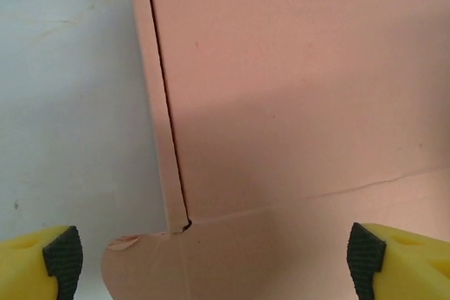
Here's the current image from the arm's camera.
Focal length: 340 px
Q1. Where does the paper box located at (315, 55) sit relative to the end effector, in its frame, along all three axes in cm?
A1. 3.6 centimeters right, 3.9 centimeters up, 4.8 centimeters forward

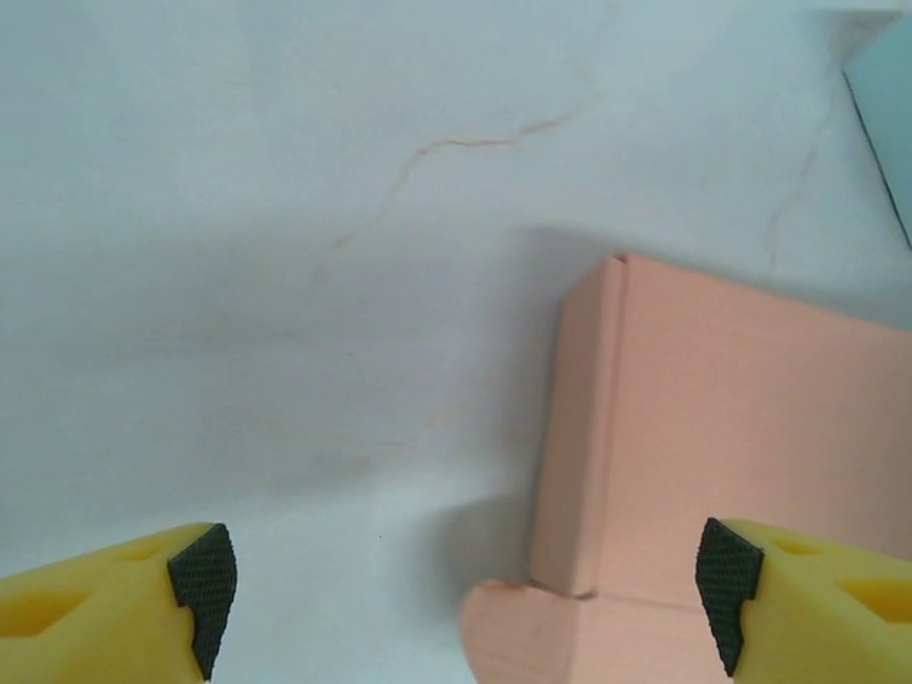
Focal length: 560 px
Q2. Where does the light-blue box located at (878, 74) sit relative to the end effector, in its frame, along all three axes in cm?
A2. 19.8 centimeters right, 7.2 centimeters up, 22.6 centimeters forward

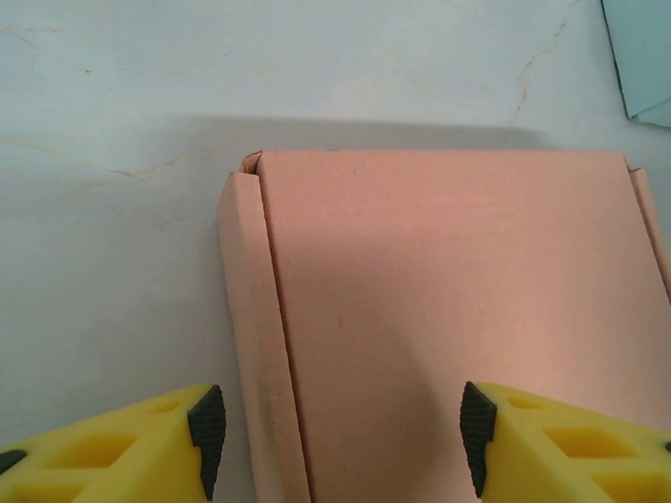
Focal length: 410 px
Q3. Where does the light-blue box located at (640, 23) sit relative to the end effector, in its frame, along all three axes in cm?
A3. 16.3 centimeters right, 8.7 centimeters up, 18.7 centimeters forward

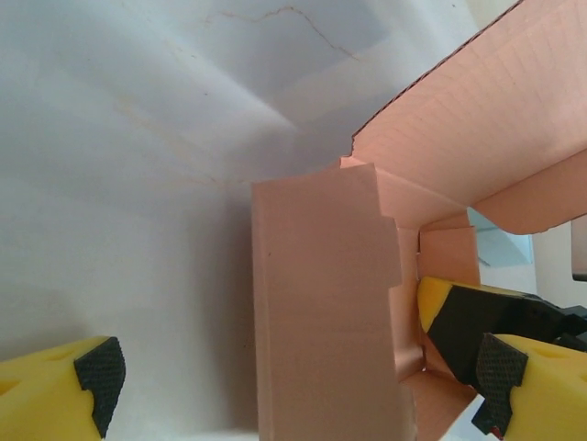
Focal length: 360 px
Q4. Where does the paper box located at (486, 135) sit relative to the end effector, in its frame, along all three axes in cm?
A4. 7.7 centimeters right, 3.9 centimeters up, 7.9 centimeters forward

